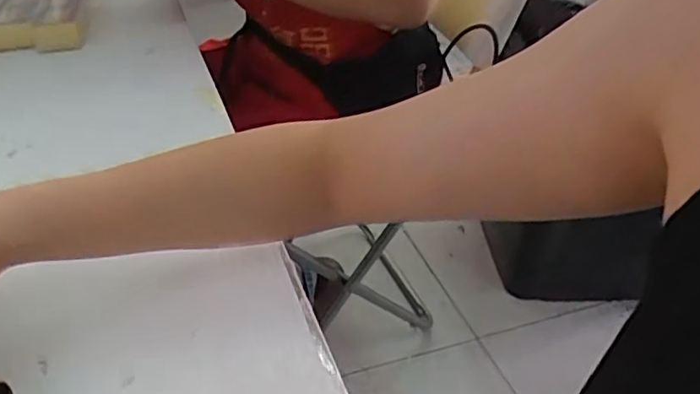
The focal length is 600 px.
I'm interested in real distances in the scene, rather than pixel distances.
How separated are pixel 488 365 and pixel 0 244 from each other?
1.06 metres

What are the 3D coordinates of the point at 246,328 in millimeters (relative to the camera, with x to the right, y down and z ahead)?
(-71, 89, 393)

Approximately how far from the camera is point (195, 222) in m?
0.37

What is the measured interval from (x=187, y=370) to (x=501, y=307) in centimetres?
102.6

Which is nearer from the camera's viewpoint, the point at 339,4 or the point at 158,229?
the point at 158,229

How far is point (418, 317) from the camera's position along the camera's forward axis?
46.98 inches

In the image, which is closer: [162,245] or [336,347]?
[162,245]

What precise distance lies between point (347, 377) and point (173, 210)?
865mm

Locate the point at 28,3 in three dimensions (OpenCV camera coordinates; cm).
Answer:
(-39.6, -23.9, 68.2)

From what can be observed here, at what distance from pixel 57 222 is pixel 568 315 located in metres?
1.18

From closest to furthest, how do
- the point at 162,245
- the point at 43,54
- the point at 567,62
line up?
the point at 567,62
the point at 162,245
the point at 43,54

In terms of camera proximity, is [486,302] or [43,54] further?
[486,302]

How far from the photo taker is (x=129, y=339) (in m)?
0.38

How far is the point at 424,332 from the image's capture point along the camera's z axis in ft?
4.10

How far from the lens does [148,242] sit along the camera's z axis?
365mm

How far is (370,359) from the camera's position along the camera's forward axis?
119.6cm

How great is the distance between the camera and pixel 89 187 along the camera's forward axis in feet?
1.12

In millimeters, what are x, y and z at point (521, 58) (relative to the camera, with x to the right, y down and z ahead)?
(78, -66, 308)

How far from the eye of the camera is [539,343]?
1.27 m

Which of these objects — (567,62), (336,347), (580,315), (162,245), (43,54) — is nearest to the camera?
(567,62)

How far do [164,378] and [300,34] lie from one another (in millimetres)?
562

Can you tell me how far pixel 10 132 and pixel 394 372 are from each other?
848 millimetres

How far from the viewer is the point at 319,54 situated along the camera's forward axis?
2.692 ft
